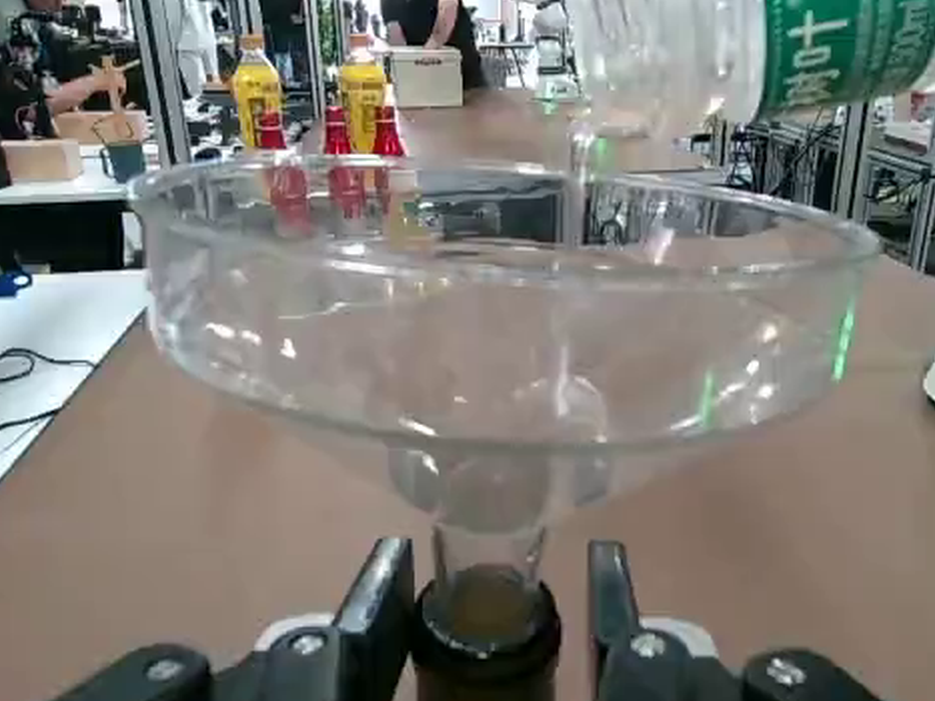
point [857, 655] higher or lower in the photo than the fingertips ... lower
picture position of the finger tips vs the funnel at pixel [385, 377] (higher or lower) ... lower
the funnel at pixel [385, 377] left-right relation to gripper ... left
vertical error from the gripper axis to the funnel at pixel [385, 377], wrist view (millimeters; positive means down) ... -51
